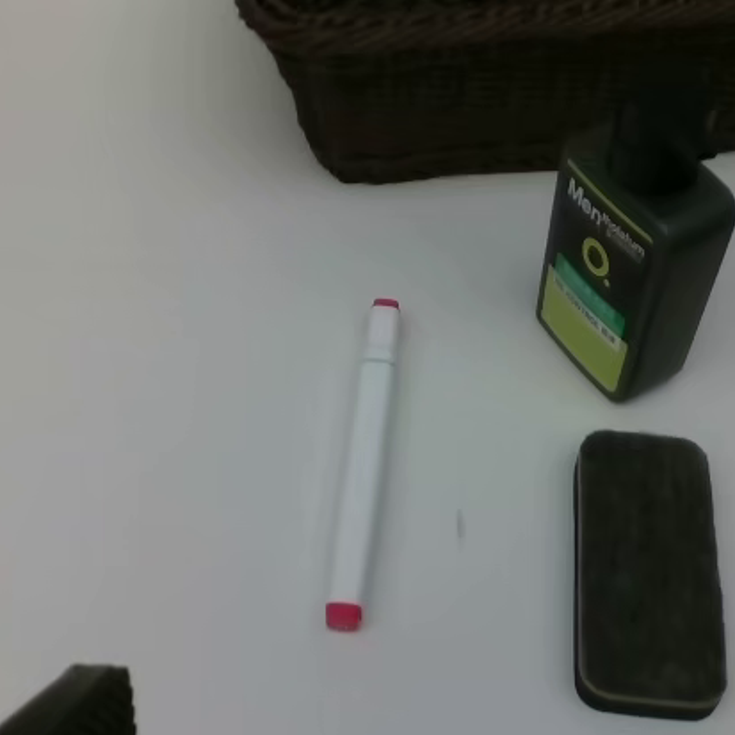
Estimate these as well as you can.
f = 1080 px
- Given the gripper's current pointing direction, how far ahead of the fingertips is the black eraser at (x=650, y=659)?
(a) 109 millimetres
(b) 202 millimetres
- (b)
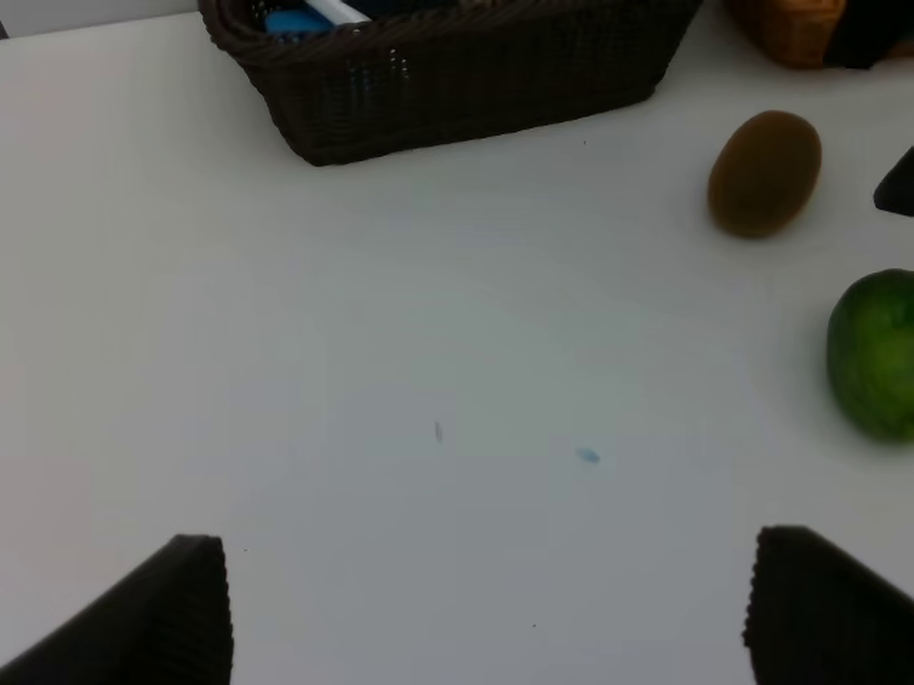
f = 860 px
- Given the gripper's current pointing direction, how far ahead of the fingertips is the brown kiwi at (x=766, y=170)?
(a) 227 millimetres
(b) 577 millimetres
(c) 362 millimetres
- (c)
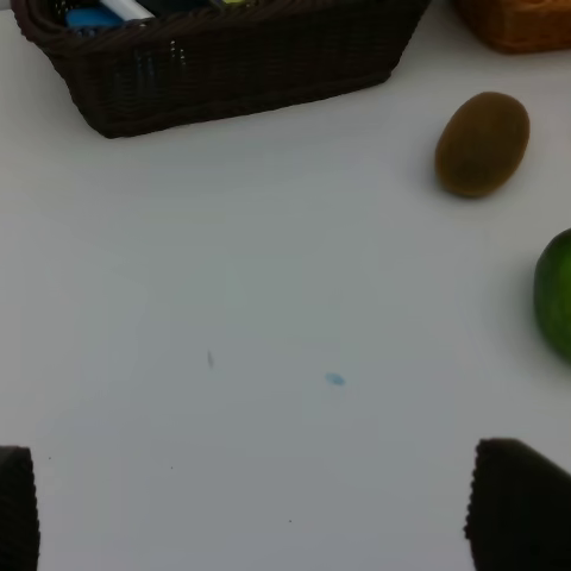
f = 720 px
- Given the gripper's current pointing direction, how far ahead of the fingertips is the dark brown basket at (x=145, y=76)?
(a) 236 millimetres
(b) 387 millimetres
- (b)
